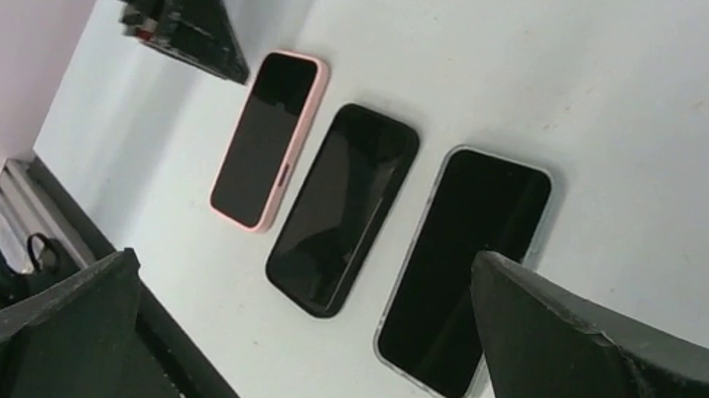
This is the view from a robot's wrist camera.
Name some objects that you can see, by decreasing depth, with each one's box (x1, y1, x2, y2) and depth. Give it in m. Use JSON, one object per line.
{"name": "pink smartphone", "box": [210, 51, 328, 232], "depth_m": 0.476}
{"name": "black smartphone", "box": [266, 105, 420, 318], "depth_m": 0.411}

